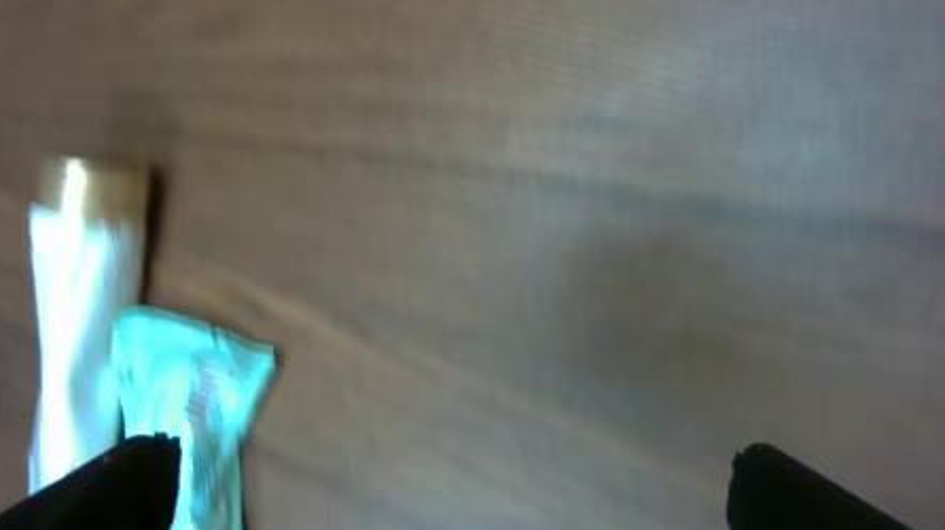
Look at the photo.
Operator: If the teal packet at <193, 372> were knocked straight sideways toward the closer of the photo's left and right edges, which edge would it head for, left or right?
Robot: left
Operator: Going from the bottom of the image toward the top, which do you get to later: the gold cap at <94, 187> or the teal packet at <193, 372>?
Robot: the gold cap
